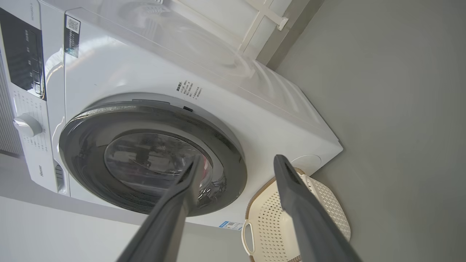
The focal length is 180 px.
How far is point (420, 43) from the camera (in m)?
0.43
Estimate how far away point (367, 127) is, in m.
0.49
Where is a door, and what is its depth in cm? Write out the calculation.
Pixel: (84, 145)
Edges: (60, 152), (244, 162)
Span in the image = sqrt((244 - 60)**2 + (162 - 152)**2) = 184 px
Real span ~ 44.8 cm
Depth = focal length * real span / span in the image = 180 * 44.8 / 184 = 43.8 cm
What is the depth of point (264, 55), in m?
1.14
